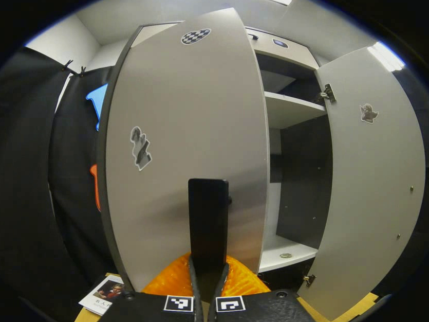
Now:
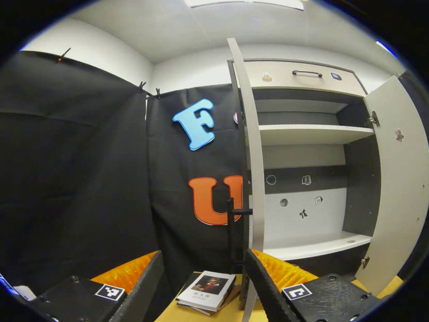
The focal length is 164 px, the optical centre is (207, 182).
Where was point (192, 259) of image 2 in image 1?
[103, 257]
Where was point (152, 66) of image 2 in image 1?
[98, 46]
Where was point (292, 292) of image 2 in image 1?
on the gripper
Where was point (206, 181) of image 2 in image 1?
hidden
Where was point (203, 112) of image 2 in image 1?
hidden
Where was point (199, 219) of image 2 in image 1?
hidden
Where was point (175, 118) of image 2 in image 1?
[88, 96]
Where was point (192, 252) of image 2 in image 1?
[102, 250]
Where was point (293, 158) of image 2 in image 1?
hidden
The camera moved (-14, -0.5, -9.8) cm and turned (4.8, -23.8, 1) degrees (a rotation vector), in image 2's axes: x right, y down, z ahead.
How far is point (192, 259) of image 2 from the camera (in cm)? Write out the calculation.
In image 1: (103, 257)
Lens distortion: too large to triangulate
Estimated depth ≈ 83.0 cm
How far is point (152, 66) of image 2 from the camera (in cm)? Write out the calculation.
In image 1: (98, 46)
Lens distortion: too large to triangulate
Estimated depth ≈ 133.8 cm
